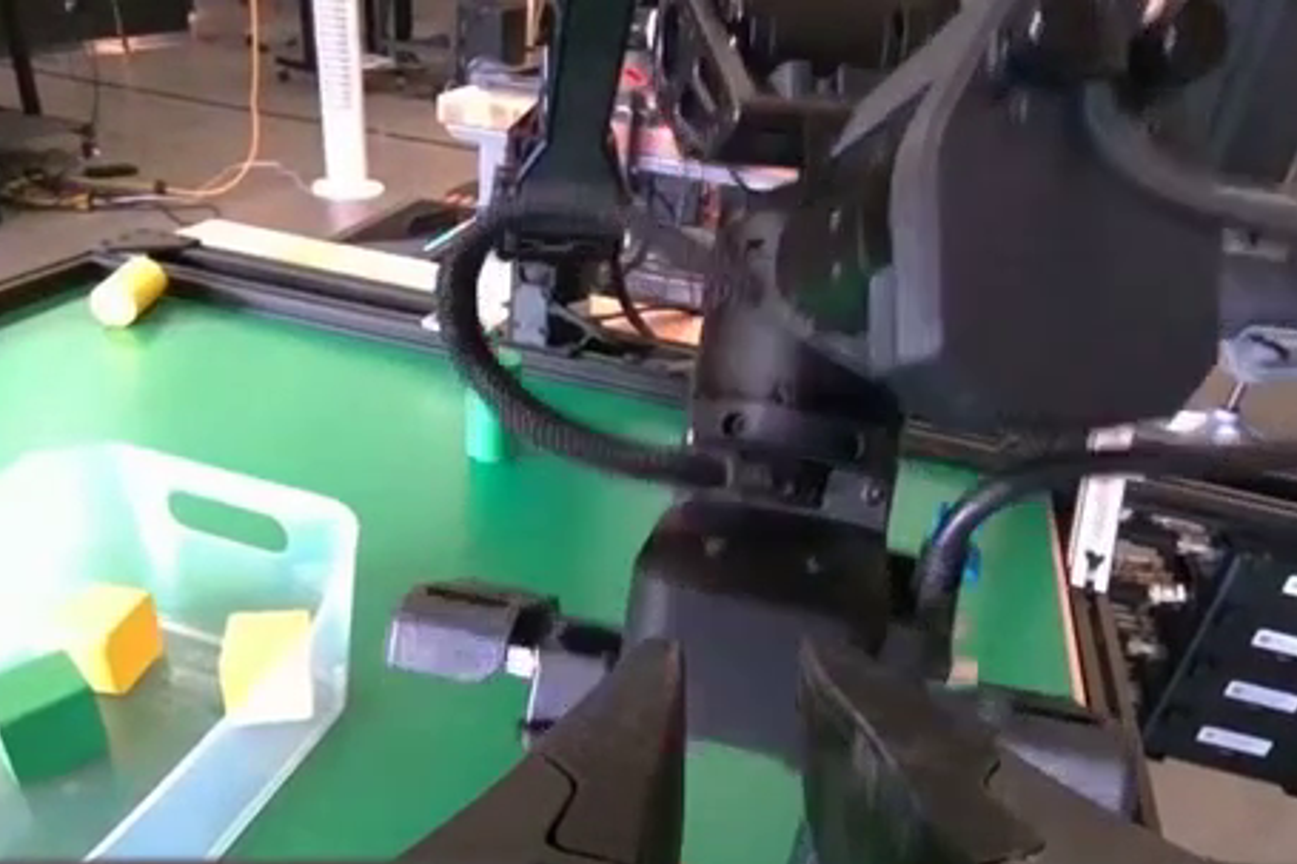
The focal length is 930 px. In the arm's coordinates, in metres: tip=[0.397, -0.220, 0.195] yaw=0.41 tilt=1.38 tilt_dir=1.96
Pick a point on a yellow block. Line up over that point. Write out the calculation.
Yellow block: pixel (109, 637)
Going straight down, the gripper lands: below the image
Gap right in the image ~ -0.198 m
Gap up in the image ~ 0.186 m
Image right, in the arm's axes = (cos(yaw), sin(yaw)) = (cos(0.41), sin(0.41)) = (0.917, 0.399)
Image up, in the arm's axes = (-sin(yaw), cos(yaw)) = (-0.399, 0.917)
Move = gap right * image right + gap up * image up = -0.198 * (0.917, 0.399) + 0.186 * (-0.399, 0.917) = (-0.256, 0.092) m
Target = tip + move = (0.397, -0.220) + (-0.256, 0.092) = (0.141, -0.128) m
Distance to move = sqrt((-0.256)**2 + 0.092**2) = 0.272 m
Already lined up (within 0.02 m)? 0.272 >= 0.02, so no
